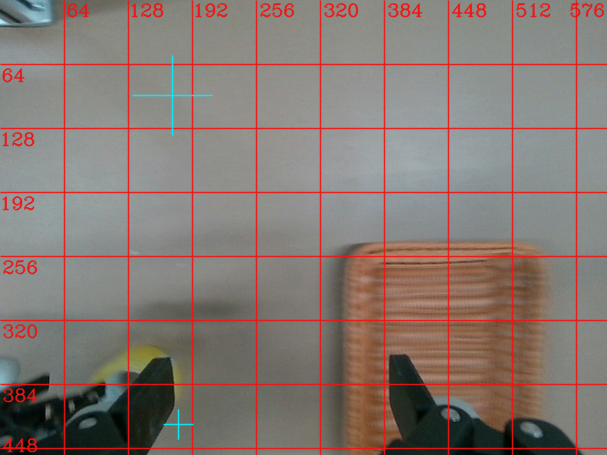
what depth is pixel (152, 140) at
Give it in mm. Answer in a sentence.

The z-distance from the camera to pixel (152, 140) is 504 mm.

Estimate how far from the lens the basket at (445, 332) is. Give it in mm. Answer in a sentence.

The z-distance from the camera to the basket at (445, 332) is 509 mm.

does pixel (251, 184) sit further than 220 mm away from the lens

Yes

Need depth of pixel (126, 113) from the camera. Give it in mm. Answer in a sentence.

Pixel (126, 113) is at a depth of 502 mm.

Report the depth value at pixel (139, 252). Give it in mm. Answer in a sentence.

The camera depth at pixel (139, 252) is 518 mm.

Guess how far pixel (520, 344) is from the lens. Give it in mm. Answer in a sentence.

Pixel (520, 344) has a depth from the camera of 467 mm.

